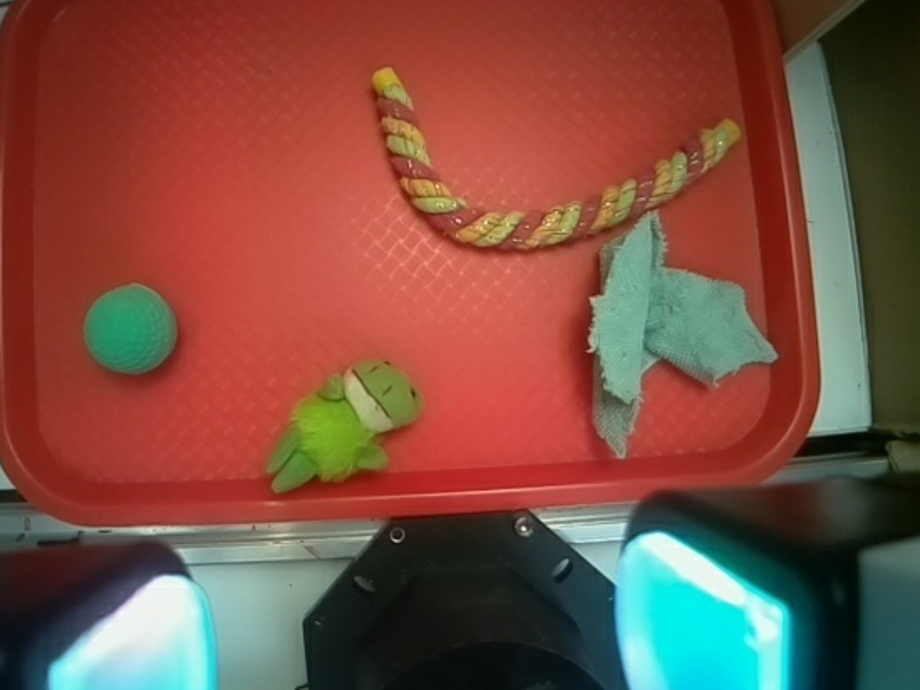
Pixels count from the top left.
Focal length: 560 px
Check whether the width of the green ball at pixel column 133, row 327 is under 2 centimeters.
No.
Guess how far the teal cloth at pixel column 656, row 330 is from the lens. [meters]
Approximately 0.262 meters.
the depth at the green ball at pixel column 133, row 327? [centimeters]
Approximately 23.9 centimeters.
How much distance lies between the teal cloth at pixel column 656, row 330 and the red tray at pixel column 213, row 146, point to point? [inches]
Approximately 9.3 inches.
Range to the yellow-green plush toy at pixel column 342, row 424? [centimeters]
Approximately 23.9 centimeters.
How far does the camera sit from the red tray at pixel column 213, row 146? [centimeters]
Approximately 27.3 centimeters.
